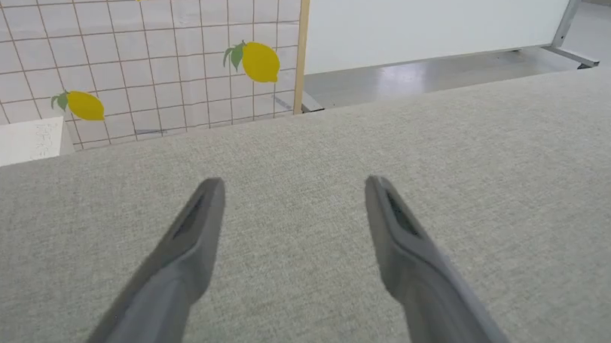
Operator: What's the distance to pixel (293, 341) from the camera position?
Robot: 125 mm
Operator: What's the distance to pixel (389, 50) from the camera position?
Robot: 1112 mm
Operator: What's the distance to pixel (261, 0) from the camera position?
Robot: 678 mm
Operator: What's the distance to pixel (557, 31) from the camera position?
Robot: 1395 mm
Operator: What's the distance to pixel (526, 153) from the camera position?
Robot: 240 mm
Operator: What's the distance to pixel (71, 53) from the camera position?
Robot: 582 mm
